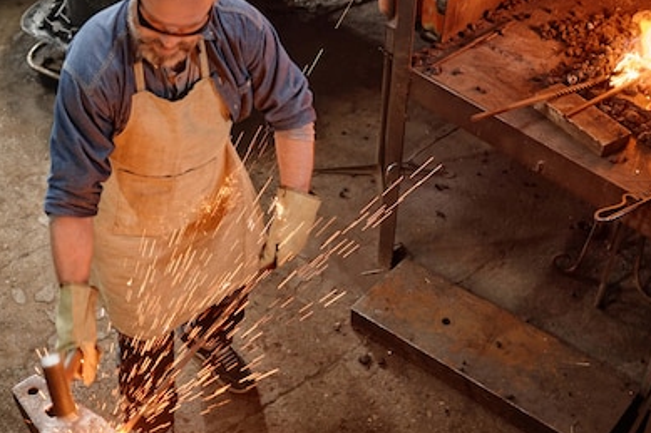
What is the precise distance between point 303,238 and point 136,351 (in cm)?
74

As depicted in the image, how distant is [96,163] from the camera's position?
2.77 meters

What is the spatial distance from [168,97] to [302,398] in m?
1.61

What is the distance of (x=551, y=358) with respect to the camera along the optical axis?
158 inches

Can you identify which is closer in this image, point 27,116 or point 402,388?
point 402,388

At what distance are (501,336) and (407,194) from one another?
1118 mm

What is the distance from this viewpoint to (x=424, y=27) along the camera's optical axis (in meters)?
5.59

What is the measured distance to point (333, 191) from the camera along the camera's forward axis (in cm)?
493

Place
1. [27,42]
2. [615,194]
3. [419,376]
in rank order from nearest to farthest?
[615,194] < [419,376] < [27,42]

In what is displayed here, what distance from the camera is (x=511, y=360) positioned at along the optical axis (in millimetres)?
4012

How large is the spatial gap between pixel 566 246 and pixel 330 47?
2103 mm

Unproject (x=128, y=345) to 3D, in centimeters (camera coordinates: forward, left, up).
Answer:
(349, 72, -47)

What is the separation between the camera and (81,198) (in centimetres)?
278

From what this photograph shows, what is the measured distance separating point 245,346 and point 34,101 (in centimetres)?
228

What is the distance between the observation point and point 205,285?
3386 millimetres

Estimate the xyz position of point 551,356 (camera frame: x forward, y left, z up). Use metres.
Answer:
(4.03, -0.93, -0.58)

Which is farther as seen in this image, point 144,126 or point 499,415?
point 499,415

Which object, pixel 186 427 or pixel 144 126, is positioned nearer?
pixel 144 126

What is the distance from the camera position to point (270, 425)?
3860 millimetres

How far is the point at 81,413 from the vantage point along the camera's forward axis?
2768mm

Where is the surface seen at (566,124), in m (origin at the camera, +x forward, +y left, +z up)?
(3.61, -0.89, 0.34)

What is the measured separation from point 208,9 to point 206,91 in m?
0.38

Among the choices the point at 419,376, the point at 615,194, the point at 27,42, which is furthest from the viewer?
the point at 27,42
